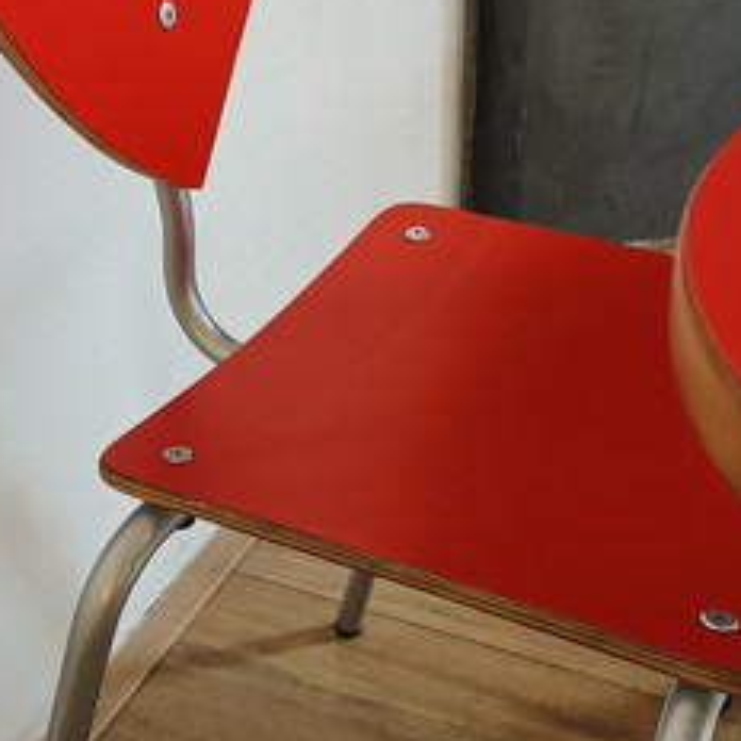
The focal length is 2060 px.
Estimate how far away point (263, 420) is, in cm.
98.3
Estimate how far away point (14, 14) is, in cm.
87.3
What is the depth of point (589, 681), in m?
1.375
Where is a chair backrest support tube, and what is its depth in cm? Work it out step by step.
Location: (186, 273)
Opposite edges: (158, 177), (212, 359)
Size in pixels = sqrt((212 - 158)^2 + (359 - 177)^2) = 190 px
Actual size ≈ 9.9 cm
Distance = focal length * actual size / size in pixels = 2060 * 9.9 / 190 = 107.3 cm
